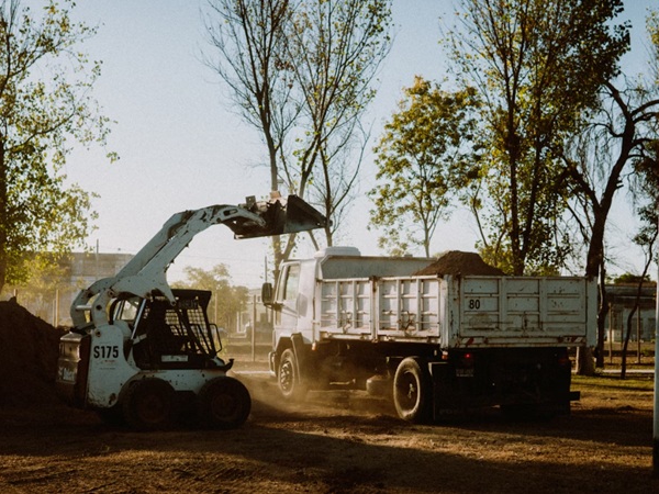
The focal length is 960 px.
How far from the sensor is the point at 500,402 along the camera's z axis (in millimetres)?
15654

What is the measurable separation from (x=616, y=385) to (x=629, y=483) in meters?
16.4

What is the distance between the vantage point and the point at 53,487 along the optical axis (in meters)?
10.2

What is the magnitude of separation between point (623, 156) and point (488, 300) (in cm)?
1751

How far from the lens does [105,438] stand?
14101 mm

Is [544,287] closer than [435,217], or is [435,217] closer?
[544,287]

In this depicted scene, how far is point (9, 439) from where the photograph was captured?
1418 cm

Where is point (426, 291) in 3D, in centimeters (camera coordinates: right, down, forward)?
(159, 73, 1578)

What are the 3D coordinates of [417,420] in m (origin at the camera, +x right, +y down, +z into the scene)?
(1.46, 2.88, 15.97)

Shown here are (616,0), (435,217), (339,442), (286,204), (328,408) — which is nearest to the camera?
(339,442)

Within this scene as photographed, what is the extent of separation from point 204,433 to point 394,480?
16.4 ft

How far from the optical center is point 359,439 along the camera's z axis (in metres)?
14.1

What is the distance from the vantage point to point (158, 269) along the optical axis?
50.5 feet

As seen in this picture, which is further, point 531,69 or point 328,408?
point 531,69

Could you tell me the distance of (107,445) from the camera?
13.4 metres

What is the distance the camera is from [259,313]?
252 feet

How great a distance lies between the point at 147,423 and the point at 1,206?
18.7 meters

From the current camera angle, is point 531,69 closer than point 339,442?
No

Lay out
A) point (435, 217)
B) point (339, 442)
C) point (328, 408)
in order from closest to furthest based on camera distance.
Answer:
point (339, 442) → point (328, 408) → point (435, 217)

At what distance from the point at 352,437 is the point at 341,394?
7700 mm

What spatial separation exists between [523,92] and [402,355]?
1403 cm

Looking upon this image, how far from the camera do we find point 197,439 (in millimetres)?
13998

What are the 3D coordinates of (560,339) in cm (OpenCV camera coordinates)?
(375, 151, 1573)
